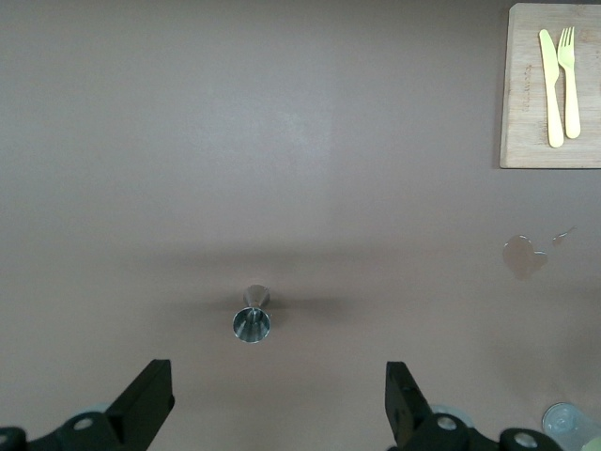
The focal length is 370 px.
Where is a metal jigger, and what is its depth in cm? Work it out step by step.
Location: (251, 321)
Edges: (236, 313), (267, 313)
Span in the image = 267 − 236 = 31 px
Actual span ≈ 4.0 cm
Depth = focal length × actual span ÷ span in the image = 370 × 4.0 ÷ 31 = 47.7 cm
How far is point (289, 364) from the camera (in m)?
0.59
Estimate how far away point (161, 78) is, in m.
0.52
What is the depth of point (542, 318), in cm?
61.5
